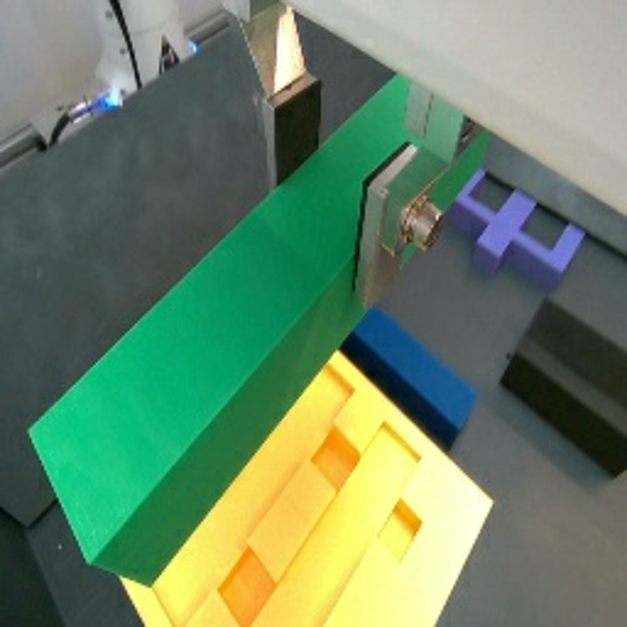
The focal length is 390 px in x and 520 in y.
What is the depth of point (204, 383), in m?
0.122
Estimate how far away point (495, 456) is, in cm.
37.8
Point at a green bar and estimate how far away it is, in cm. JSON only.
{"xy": [148, 442], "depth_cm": 11.4}
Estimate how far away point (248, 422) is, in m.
0.138
